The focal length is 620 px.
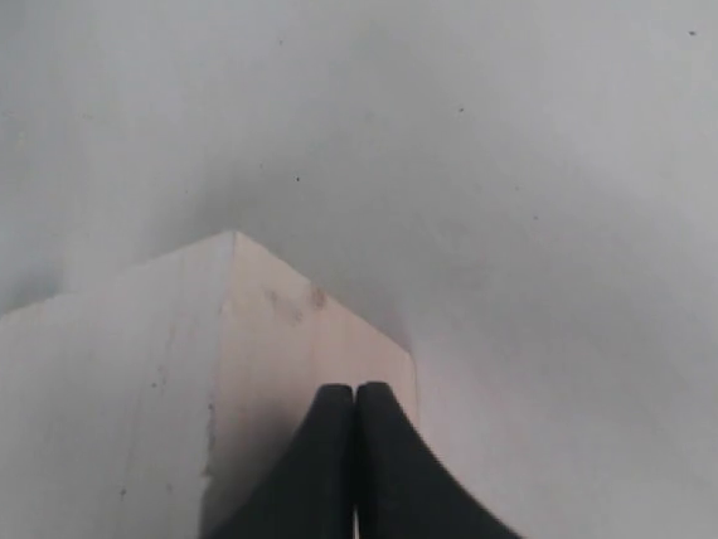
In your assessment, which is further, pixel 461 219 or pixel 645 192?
pixel 461 219

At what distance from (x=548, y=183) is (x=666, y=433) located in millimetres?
77

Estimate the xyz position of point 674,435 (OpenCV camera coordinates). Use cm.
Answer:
(7.0, 3.6, 14.0)

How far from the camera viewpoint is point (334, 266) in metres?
0.215

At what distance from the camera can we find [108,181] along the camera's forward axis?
328mm

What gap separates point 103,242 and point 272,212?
0.353 ft

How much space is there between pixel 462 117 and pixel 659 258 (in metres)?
0.084

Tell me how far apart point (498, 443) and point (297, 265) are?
3.88 inches

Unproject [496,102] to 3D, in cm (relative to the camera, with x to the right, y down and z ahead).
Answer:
(4.6, -5.6, 20.9)

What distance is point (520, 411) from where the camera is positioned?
16.0cm

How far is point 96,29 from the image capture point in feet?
1.427

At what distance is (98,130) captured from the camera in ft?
1.187

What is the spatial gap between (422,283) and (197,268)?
8.7 cm

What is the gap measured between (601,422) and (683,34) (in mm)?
116

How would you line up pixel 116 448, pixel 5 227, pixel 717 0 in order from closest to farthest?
pixel 116 448 < pixel 717 0 < pixel 5 227

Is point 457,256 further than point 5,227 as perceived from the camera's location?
No

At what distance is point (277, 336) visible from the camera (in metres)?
0.125

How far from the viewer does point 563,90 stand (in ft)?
0.646

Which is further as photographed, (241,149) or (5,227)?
(5,227)

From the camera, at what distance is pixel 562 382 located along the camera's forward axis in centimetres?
15.8

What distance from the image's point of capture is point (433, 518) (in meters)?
0.073

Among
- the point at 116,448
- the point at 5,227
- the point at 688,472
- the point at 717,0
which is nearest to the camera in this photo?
the point at 116,448

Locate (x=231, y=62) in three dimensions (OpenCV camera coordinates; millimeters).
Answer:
(-65, -106, 314)
